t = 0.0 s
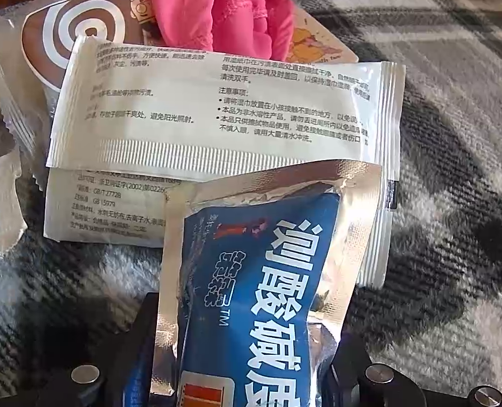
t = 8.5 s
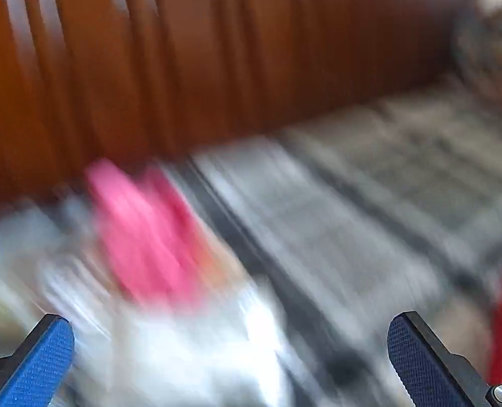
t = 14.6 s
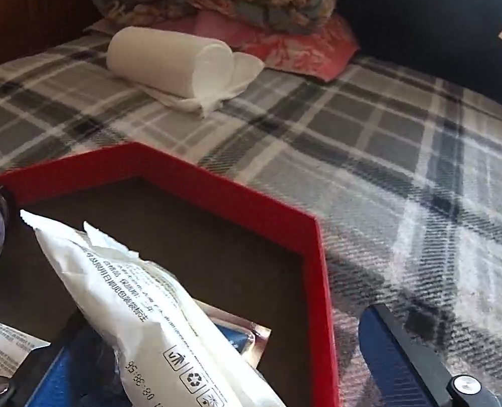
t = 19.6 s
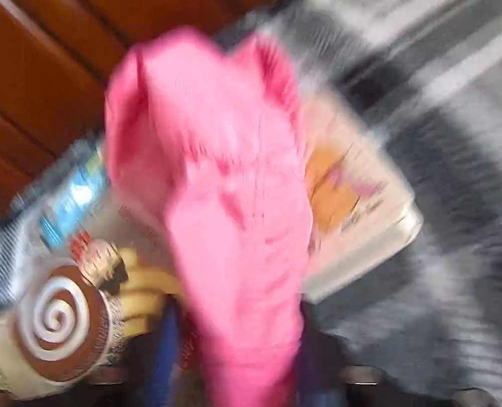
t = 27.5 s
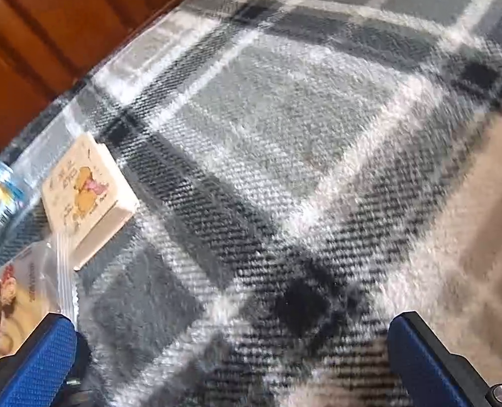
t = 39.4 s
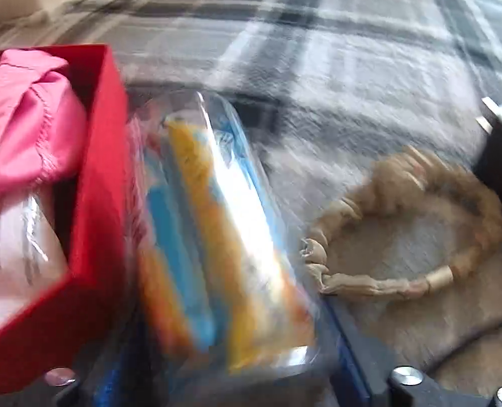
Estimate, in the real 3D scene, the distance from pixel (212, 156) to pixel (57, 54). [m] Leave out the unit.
0.169
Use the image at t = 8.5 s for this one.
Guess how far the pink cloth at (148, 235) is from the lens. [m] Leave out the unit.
0.274
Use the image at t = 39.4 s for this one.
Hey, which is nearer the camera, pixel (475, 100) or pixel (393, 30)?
pixel (475, 100)
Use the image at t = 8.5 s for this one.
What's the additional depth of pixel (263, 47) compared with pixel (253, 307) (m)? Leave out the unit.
0.175
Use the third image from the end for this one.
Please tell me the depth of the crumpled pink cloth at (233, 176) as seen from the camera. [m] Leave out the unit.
0.090
